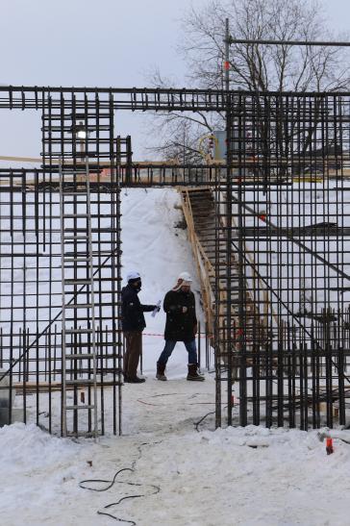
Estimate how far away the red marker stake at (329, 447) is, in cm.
718.4
